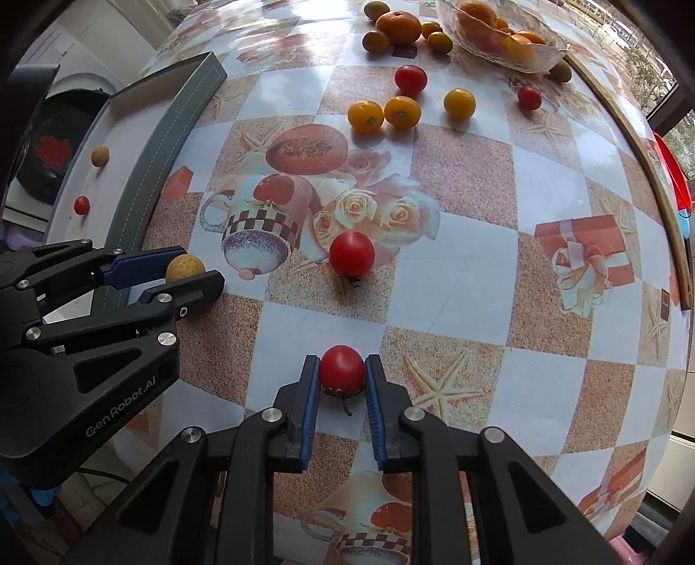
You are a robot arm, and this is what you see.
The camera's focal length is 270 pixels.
depth order the point at 218,150 vs the point at 118,254 - farther - the point at 218,150
the red tomato located at 342,370 distance to camera - 11.2 cm
lens-to-point at 258,328 distance - 14.0 cm
the point at 328,138 camera depth - 14.6 cm
